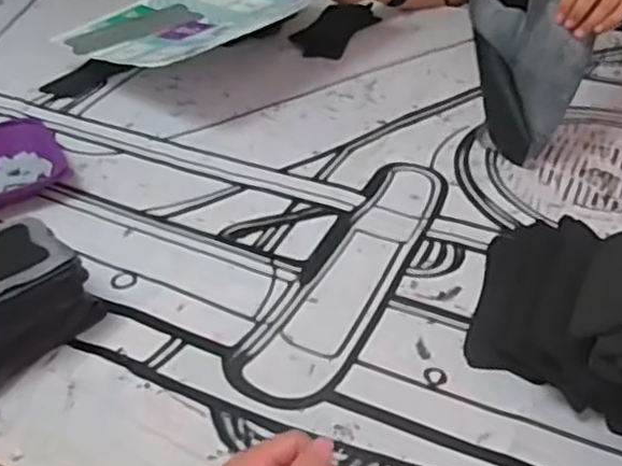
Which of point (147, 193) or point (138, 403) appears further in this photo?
point (147, 193)

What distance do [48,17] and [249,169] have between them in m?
0.77

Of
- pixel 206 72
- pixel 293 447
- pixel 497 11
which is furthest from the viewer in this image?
pixel 206 72

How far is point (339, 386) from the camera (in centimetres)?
67.2

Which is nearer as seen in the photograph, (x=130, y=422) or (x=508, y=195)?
(x=130, y=422)

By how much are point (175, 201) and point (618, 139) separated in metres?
0.62

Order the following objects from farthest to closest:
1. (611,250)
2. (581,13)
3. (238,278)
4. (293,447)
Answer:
(581,13) > (238,278) > (611,250) > (293,447)

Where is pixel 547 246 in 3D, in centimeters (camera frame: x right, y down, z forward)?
(23.8, 1.3, 74.4)

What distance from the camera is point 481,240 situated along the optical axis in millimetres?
839

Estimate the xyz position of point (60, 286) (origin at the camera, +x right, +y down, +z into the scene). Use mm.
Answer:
(-244, 53, 671)

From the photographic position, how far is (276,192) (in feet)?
3.09

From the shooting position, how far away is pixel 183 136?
106.1 cm

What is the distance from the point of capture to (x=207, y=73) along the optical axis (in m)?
1.23

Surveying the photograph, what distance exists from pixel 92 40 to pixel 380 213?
0.65 m

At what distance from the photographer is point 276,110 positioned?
111.5cm

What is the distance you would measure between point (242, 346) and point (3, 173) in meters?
0.49

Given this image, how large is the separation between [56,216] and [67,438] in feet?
1.09

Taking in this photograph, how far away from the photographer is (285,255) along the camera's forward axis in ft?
2.72

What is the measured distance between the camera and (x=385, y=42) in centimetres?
135.4

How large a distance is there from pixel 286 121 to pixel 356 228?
29.0 centimetres

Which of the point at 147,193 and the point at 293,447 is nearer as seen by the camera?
the point at 293,447

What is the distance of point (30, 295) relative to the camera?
25.42 inches

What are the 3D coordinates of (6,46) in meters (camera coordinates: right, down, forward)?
(-0.613, -0.376, 1.356)
